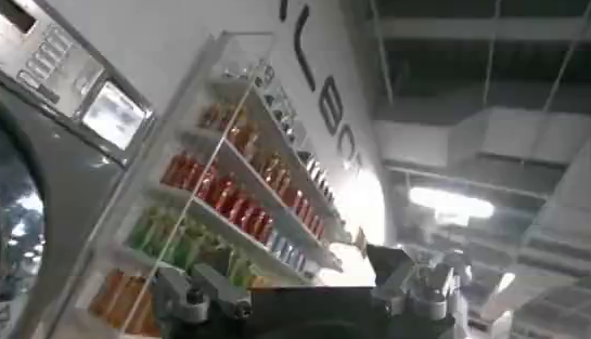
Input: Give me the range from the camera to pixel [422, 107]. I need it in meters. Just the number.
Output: 4.71
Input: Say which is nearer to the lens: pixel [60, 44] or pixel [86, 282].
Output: pixel [60, 44]
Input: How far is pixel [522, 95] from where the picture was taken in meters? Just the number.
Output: 4.10
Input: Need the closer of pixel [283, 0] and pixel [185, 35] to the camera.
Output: pixel [185, 35]
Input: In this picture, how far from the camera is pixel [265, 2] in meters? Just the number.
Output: 2.28
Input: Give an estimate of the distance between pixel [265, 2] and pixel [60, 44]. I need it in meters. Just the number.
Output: 1.99
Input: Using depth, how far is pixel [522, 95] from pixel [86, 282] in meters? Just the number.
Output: 4.51
